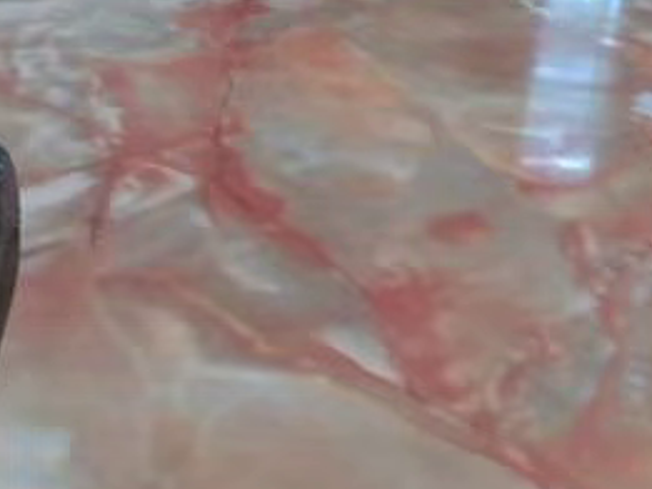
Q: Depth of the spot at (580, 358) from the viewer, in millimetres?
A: Roughly 291 millimetres.
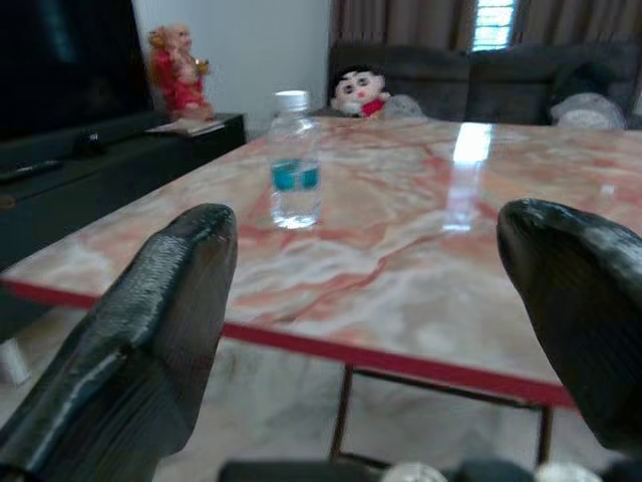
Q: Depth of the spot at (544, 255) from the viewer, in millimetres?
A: Roughly 80 millimetres.
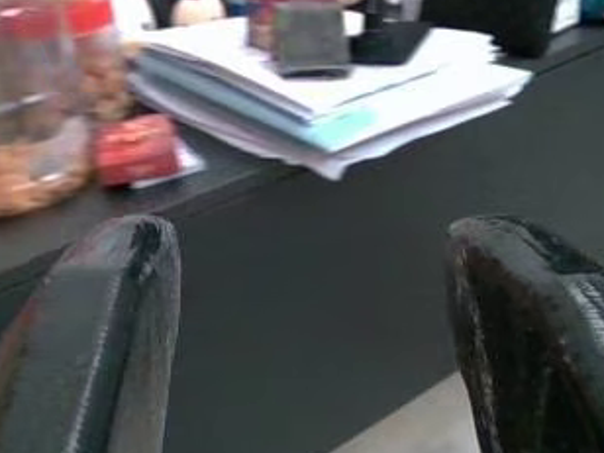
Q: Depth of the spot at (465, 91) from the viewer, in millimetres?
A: Roughly 676 millimetres.
